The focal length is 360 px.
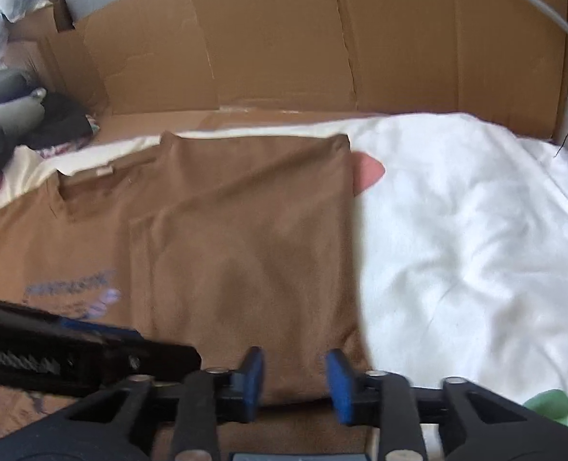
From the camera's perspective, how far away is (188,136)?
16.32 inches

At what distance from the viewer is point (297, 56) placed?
0.395m

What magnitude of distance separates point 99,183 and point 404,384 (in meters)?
0.398

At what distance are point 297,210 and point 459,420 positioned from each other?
8.27 inches

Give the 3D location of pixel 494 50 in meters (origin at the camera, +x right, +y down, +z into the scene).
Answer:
(0.196, -0.181, 0.270)

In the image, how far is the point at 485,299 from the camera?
181 mm

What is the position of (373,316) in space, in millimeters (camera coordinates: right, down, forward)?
(51, 48, 194)

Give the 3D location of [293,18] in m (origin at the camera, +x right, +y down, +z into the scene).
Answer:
(0.007, -0.246, 0.362)

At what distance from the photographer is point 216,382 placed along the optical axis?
9.1 cm

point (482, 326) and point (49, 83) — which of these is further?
point (49, 83)

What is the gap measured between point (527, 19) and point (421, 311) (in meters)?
0.282

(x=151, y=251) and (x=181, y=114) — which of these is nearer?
(x=151, y=251)

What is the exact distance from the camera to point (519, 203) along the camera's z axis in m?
0.226

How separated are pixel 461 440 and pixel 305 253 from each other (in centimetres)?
17.8

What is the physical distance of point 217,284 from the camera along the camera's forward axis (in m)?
0.231

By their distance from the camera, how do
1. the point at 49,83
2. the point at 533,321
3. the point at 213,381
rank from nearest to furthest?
the point at 213,381 → the point at 533,321 → the point at 49,83

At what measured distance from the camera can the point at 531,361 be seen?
0.148m

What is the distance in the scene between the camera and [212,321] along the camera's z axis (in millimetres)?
211

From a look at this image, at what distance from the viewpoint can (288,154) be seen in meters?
0.306

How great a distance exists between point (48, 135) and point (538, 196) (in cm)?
72.8

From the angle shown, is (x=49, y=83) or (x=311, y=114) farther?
(x=49, y=83)

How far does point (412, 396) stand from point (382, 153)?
0.255 meters

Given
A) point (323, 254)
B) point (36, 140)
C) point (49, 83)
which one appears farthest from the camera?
point (49, 83)
